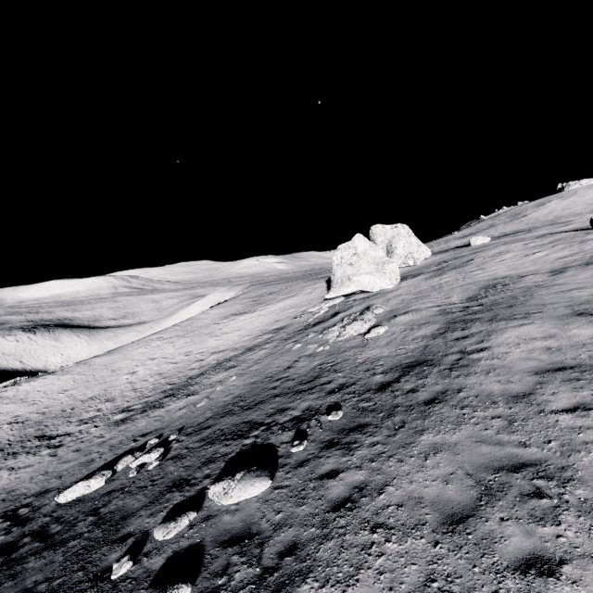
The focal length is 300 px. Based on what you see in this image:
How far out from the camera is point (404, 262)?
124 ft

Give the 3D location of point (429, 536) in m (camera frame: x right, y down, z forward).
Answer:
(2.25, 4.05, 5.01)

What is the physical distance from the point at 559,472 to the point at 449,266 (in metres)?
26.0

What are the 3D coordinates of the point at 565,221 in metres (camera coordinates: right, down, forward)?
(40.51, -11.23, 44.62)

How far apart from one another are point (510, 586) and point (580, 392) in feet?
17.3

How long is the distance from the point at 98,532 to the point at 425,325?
586 inches

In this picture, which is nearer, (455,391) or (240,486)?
(240,486)

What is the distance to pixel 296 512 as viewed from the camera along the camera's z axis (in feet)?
21.6

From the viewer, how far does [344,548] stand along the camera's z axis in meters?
5.31

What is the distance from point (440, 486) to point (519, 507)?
128cm

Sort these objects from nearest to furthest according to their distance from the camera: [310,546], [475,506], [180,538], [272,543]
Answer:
[475,506] → [310,546] → [272,543] → [180,538]

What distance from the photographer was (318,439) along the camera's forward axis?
9172 millimetres

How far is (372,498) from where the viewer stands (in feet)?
20.1

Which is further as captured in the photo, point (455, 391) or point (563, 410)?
point (455, 391)

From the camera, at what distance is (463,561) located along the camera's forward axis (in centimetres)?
448

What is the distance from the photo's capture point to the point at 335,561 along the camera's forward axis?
5.12m

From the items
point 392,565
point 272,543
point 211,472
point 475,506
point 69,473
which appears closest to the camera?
point 392,565

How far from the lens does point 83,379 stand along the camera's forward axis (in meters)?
35.4

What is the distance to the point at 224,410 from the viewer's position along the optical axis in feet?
49.5

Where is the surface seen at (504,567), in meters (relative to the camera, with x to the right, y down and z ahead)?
(2.97, 3.87, 4.23)

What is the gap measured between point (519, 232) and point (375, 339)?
43145mm

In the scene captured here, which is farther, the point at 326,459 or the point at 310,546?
the point at 326,459

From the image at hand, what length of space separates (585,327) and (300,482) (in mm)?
10521
